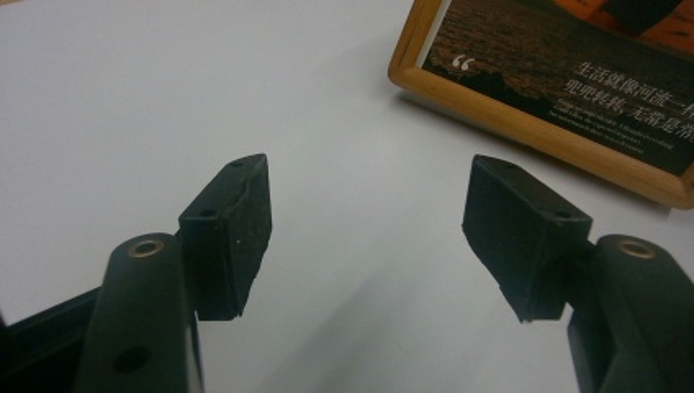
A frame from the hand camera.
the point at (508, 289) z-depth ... 8.6 centimeters
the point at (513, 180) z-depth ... 8.9 centimeters
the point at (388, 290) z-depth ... 14.6 centimeters
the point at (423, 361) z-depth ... 12.9 centimeters
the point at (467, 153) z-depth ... 20.4 centimeters
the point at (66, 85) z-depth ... 22.1 centimeters
